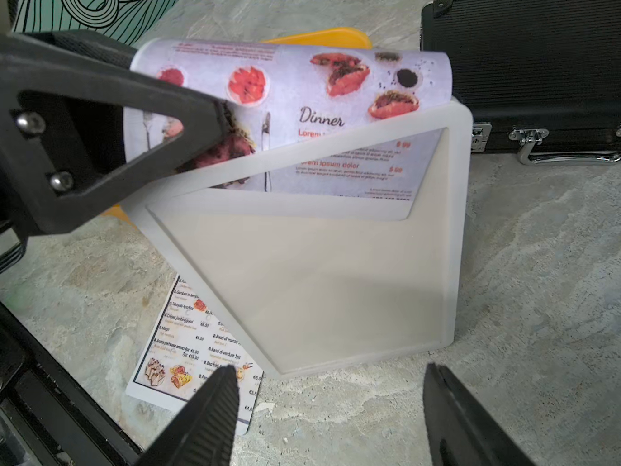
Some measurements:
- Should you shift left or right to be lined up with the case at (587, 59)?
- right
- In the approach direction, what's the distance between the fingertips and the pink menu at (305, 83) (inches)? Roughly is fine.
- roughly 3 inches
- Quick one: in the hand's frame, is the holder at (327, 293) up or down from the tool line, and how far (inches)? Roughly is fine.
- 2 inches down
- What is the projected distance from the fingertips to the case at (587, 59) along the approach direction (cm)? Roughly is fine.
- roughly 29 centimeters
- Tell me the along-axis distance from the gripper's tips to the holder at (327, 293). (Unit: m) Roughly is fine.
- roughly 0.09 meters
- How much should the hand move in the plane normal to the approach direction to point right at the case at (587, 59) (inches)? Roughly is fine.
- 11 inches right, 3 inches up
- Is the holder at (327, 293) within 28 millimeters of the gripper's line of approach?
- no
